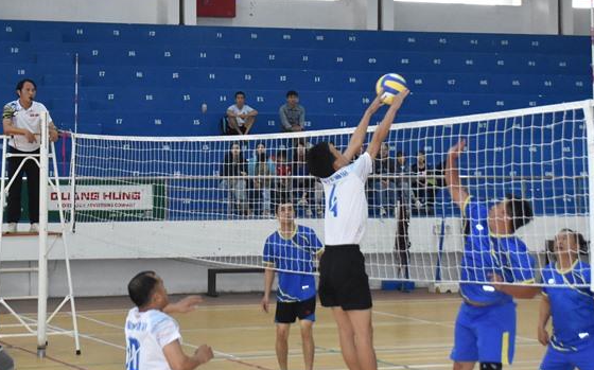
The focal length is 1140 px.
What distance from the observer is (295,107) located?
931 inches

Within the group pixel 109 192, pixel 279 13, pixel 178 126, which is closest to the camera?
pixel 109 192

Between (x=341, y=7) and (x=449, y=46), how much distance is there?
9.75 ft

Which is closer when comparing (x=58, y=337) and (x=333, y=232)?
(x=333, y=232)

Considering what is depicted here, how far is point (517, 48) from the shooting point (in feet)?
96.1

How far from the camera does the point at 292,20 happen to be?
29.2m

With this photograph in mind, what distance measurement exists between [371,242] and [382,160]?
163 centimetres

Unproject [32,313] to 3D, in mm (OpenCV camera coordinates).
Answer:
(-4436, 2156, 18978)

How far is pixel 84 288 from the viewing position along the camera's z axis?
70.4 feet

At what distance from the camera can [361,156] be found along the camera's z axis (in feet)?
30.7

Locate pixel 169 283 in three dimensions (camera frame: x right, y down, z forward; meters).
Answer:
(-2.45, 1.89, 21.87)

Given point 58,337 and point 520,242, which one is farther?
point 58,337

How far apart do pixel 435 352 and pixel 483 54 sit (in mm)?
15346

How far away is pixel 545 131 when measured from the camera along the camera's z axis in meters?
25.9

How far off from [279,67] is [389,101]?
18082 mm

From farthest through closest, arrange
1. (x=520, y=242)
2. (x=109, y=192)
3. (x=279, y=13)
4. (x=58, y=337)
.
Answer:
1. (x=279, y=13)
2. (x=109, y=192)
3. (x=58, y=337)
4. (x=520, y=242)

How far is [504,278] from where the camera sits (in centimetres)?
867

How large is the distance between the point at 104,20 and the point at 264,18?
412 centimetres

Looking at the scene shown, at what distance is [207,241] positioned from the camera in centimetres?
2073

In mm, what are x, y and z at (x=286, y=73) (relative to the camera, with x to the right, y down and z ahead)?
(-233, -2559, 26299)

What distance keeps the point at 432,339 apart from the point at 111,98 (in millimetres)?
10907

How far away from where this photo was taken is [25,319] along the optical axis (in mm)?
18000

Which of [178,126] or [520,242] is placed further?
[178,126]
